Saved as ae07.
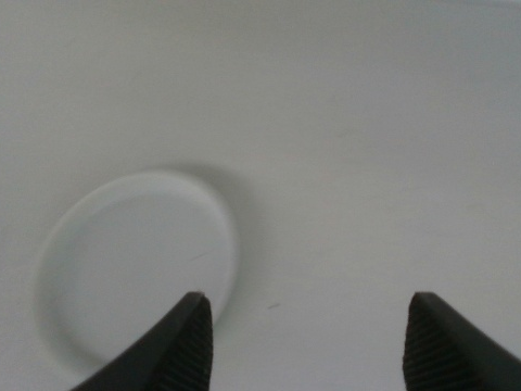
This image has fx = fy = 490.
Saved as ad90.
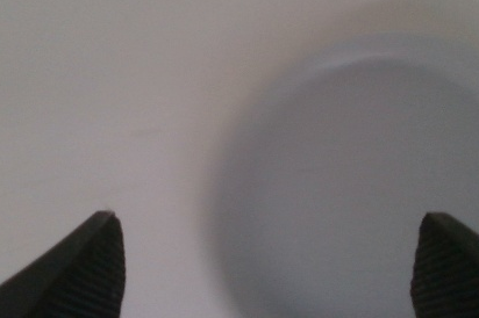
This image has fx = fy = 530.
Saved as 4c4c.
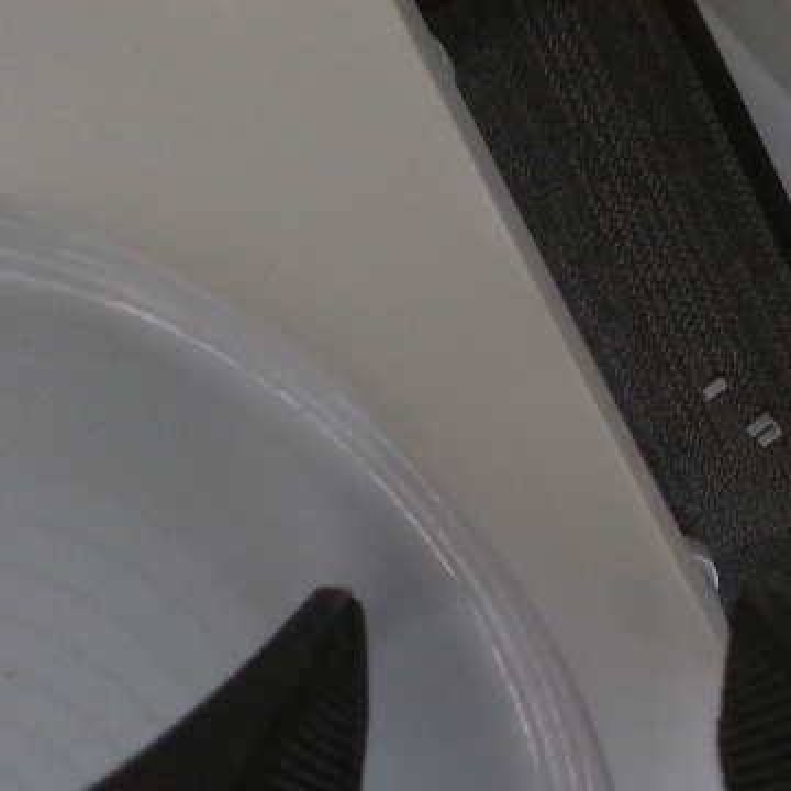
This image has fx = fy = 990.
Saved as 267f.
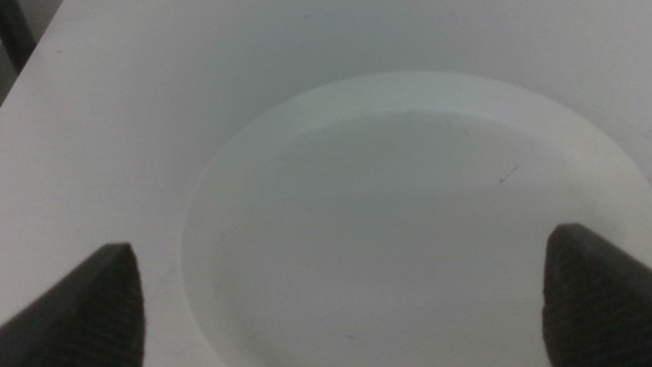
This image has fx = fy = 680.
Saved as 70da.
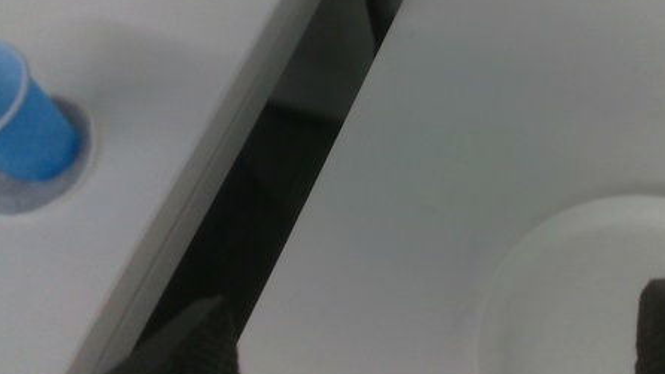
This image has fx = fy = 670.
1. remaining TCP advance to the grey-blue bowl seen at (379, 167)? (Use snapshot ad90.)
Approximately 16.8 cm
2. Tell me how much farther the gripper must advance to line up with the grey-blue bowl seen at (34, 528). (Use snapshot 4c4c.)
Approximately 3.1 cm
